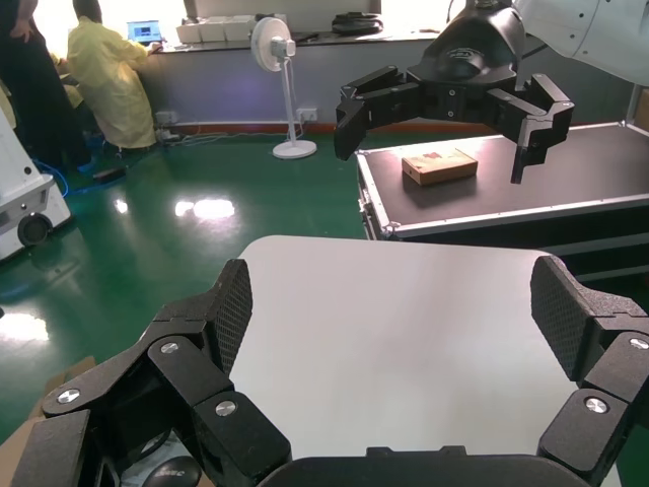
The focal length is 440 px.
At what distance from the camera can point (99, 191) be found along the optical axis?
3289mm

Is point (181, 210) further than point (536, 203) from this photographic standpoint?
Yes

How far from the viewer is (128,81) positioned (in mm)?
3535

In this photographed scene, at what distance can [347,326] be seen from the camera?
654mm

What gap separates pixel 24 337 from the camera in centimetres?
202.4

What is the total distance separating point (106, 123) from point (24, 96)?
21.07 inches

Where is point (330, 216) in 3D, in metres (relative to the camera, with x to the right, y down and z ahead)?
(0.043, -0.169, 2.814)

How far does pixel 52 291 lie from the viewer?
2.302 m

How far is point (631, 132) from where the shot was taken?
1935mm

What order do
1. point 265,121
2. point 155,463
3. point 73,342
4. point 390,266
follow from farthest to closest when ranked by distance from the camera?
1. point 265,121
2. point 73,342
3. point 390,266
4. point 155,463

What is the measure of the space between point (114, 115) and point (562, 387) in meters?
3.826

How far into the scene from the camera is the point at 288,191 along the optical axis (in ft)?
10.330

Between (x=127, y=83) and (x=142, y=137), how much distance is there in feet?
1.422

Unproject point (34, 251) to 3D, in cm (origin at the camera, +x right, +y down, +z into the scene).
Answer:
(-163.5, 4.5, 263.8)

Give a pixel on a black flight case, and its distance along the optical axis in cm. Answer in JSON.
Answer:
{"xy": [560, 194], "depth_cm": 146.3}

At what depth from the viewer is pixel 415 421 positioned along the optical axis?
0.507 meters

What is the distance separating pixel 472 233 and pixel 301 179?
207.4 cm

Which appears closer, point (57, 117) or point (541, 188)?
point (541, 188)
